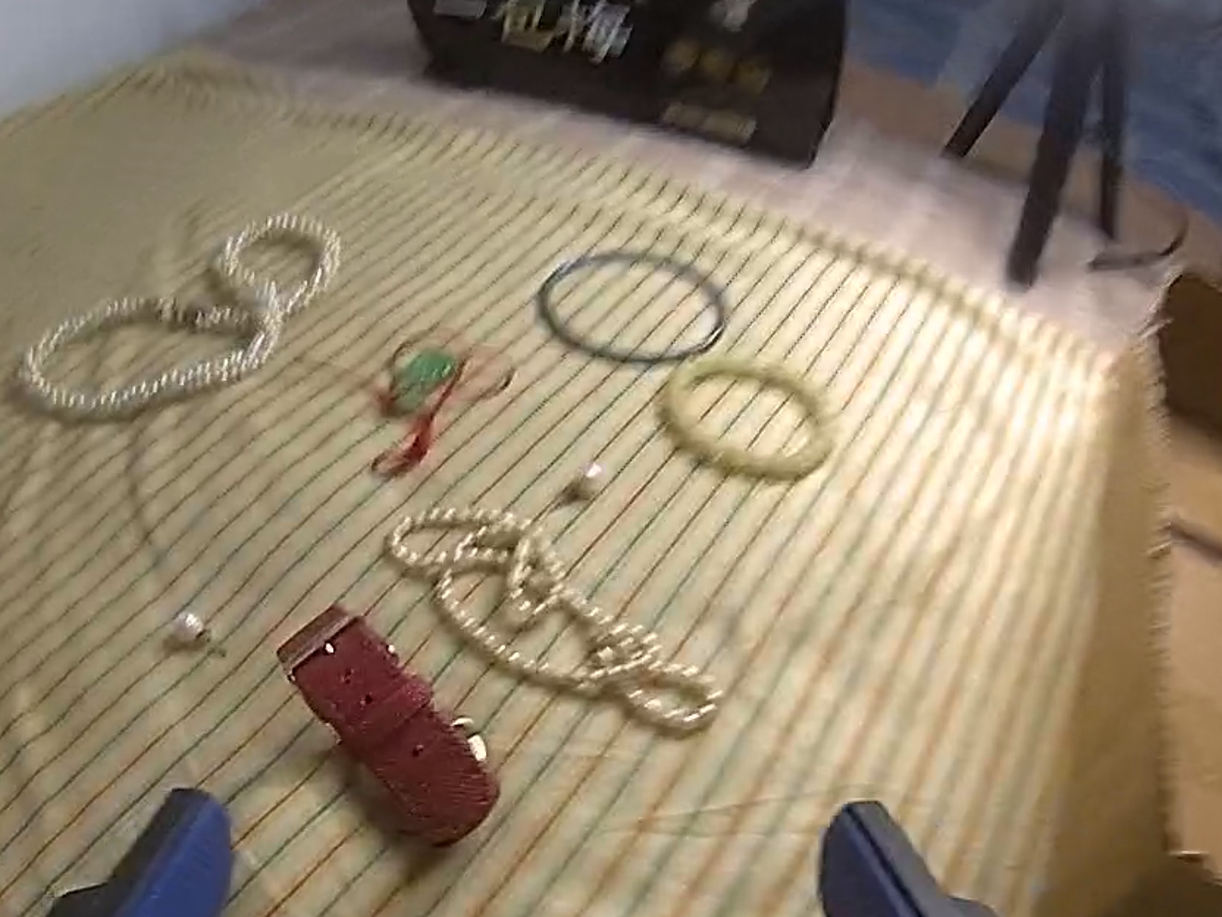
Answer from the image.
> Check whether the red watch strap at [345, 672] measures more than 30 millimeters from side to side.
No
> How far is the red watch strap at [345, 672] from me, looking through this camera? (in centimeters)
17.6 centimeters
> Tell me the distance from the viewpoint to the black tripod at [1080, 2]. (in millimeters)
306 millimeters
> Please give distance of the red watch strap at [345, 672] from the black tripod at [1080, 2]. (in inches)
17.0 inches
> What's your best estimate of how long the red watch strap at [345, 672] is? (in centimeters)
5.4 centimeters
